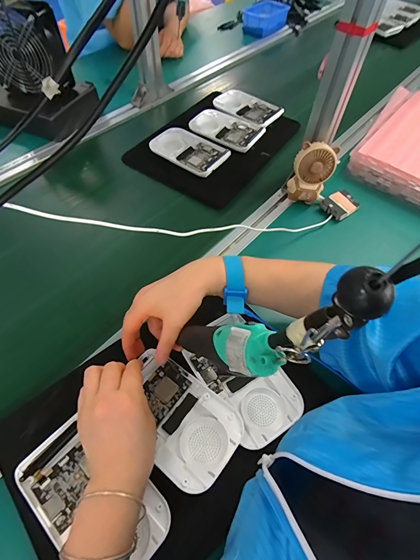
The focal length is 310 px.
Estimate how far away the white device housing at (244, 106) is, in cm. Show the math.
Edge pixels: (217, 96), (277, 119)
Real span: about 15.2 cm
Apparent span = sqrt((277 - 217)^2 + (119 - 96)^2) = 64 px
Depth = focal length * real span / apparent span = 310 * 15.2 / 64 = 73.6 cm
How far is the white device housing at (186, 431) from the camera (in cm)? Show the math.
Edge pixels: (141, 356), (242, 436)
Real span: about 14.7 cm
Apparent span = sqrt((242 - 141)^2 + (436 - 356)^2) = 129 px
Depth = focal length * real span / apparent span = 310 * 14.7 / 129 = 35.3 cm
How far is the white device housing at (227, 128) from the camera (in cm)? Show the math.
Edge pixels: (192, 118), (256, 141)
Real span: about 15.1 cm
Apparent span = sqrt((256 - 192)^2 + (141 - 118)^2) = 68 px
Depth = focal length * real span / apparent span = 310 * 15.1 / 68 = 68.8 cm
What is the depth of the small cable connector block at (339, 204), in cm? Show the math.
Edge pixels: (328, 215), (350, 194)
Real span: about 5.6 cm
Apparent span = sqrt((350 - 328)^2 + (215 - 194)^2) = 30 px
Depth = focal length * real span / apparent span = 310 * 5.6 / 30 = 57.9 cm
